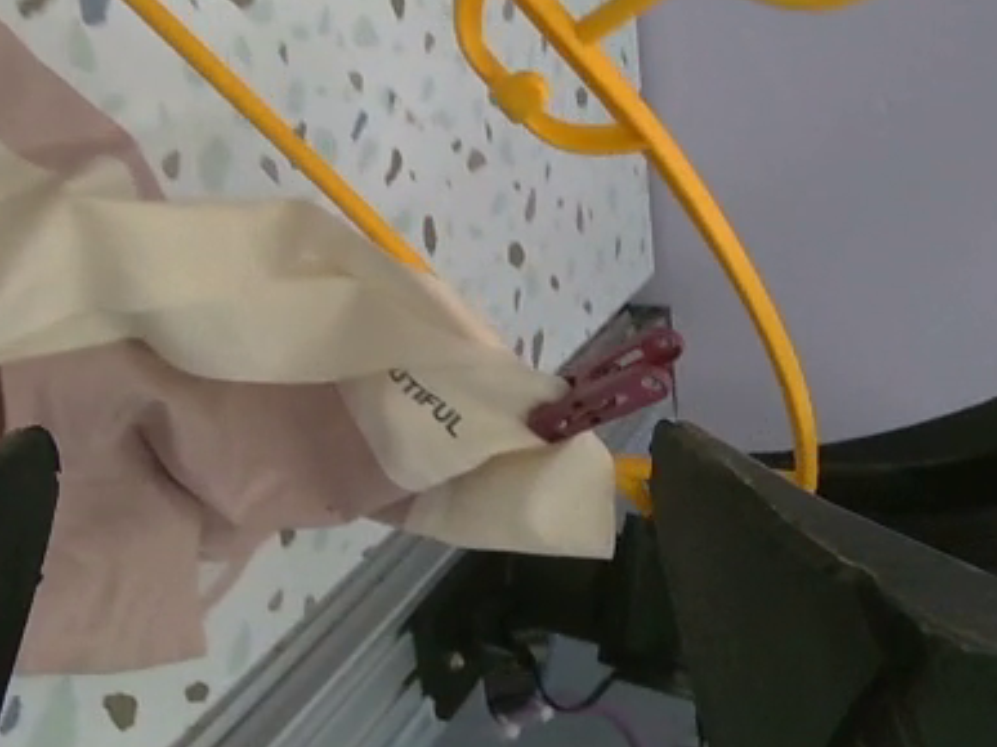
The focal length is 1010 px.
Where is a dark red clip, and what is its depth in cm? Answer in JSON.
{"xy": [627, 379], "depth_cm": 28.4}
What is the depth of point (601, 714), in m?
0.737
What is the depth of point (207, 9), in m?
0.377
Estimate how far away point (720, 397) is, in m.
0.828
